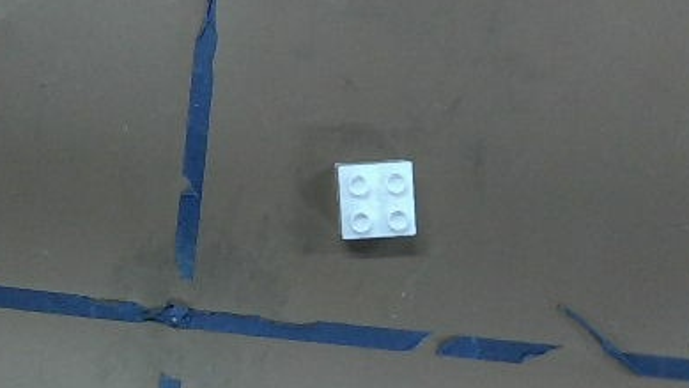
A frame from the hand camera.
**Question:** Could you tell me the width of the block at pixel (376, 192)?
**Answer:** 0.032 meters.

**Question:** How far off is the block at pixel (376, 192) from whoever took this picture?
**Answer:** 0.350 meters.

